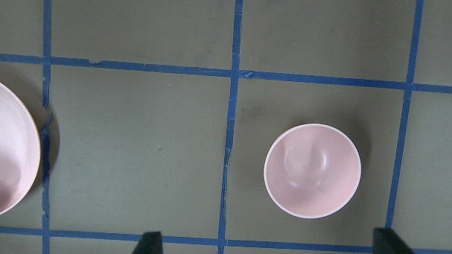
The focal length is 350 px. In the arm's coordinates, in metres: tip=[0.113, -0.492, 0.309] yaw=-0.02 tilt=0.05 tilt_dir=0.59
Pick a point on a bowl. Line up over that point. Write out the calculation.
Bowl: at (313, 161)
Going straight down, the gripper lands at: (240, 139)
Offset right in the picture ~ 0.099 m
Offset up in the picture ~ -0.032 m
Picture right, in the arm's axes = (cos(yaw), sin(yaw)) = (cos(-0.02), sin(-0.02)) = (1.000, -0.020)
Picture up, in the arm's axes = (-sin(yaw), cos(yaw)) = (0.020, 1.000)
Move = offset right * picture right + offset up * picture up = 0.099 * (1.000, -0.020) + (-0.032) * (0.020, 1.000) = (0.098, -0.034) m
Goal = tip + move = (0.113, -0.492) + (0.098, -0.034) = (0.211, -0.526) m
Length of the move = sqrt(0.098**2 + (-0.034)**2) = 0.104 m
Lined up already (within 0.02 m)? 0.104 >= 0.02, so no
